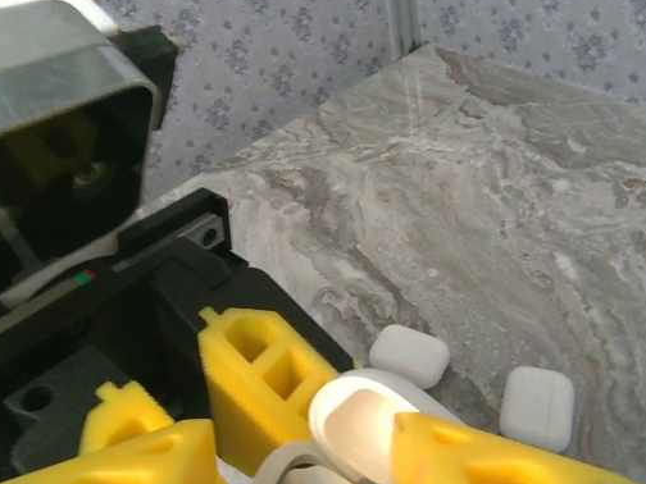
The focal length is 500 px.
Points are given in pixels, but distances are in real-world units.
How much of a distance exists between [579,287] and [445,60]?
0.463 m

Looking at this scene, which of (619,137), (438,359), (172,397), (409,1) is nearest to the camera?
(172,397)

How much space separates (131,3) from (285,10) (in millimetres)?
222

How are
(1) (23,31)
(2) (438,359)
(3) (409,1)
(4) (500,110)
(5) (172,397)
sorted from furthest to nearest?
(3) (409,1)
(4) (500,110)
(2) (438,359)
(5) (172,397)
(1) (23,31)

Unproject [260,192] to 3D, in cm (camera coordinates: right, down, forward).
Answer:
(-7.8, -6.2, 62.7)

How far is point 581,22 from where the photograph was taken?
0.619 m

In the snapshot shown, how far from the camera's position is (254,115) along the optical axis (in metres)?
0.778

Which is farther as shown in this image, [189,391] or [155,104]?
[189,391]

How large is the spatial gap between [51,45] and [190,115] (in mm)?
679

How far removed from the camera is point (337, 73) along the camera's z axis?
2.732 ft

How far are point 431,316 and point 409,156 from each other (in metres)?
0.240

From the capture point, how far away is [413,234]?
1.698 ft

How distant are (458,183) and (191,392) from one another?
47.5 cm

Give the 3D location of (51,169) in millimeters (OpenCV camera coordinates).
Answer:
(-42, -11, 75)

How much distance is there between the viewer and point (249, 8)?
69.4cm

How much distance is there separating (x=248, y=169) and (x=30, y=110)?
61.5cm

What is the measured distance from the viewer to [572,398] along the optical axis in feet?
1.139

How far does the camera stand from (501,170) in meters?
0.559

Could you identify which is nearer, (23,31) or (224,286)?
(23,31)

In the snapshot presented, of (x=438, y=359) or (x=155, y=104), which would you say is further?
(x=438, y=359)

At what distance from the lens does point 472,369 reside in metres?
0.397

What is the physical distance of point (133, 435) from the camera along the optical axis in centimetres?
9.8

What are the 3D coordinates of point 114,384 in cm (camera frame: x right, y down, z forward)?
(-4.3, 3.0, 10.1)
